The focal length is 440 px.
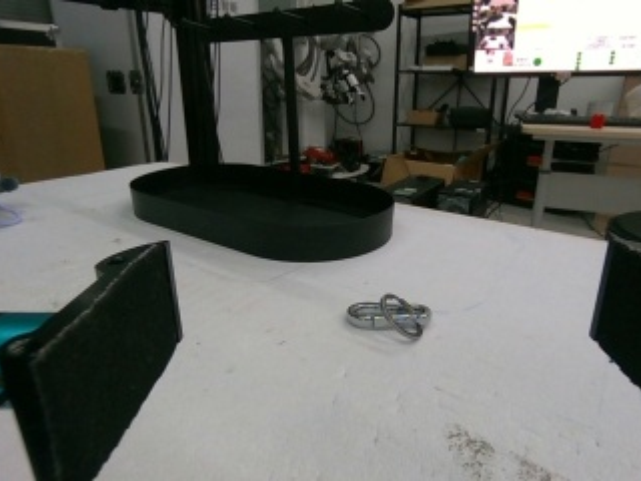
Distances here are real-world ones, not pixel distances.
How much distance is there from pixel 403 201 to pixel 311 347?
1486 millimetres

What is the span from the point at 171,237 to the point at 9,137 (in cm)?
181.6

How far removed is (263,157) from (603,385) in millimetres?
2988

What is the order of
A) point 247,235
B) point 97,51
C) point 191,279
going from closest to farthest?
point 191,279 → point 247,235 → point 97,51

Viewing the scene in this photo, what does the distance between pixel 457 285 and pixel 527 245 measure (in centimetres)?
11.6

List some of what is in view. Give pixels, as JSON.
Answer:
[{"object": "rings", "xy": [391, 313]}]

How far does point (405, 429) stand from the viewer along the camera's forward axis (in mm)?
181

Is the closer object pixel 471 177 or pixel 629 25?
pixel 629 25

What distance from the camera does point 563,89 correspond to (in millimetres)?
2771

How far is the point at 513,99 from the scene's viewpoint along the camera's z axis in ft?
9.888

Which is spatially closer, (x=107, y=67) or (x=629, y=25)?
(x=629, y=25)

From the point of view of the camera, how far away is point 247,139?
2.904 metres

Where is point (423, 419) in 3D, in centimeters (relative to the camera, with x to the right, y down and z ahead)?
(4.5, 7.7, 18.5)

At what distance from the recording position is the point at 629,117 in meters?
1.378

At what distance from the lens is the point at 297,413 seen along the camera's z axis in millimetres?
190

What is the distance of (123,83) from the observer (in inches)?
87.54

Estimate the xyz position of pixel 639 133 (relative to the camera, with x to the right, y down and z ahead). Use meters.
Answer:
(0.922, -0.310, 1.209)

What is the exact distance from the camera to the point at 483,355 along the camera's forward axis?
22.7 cm
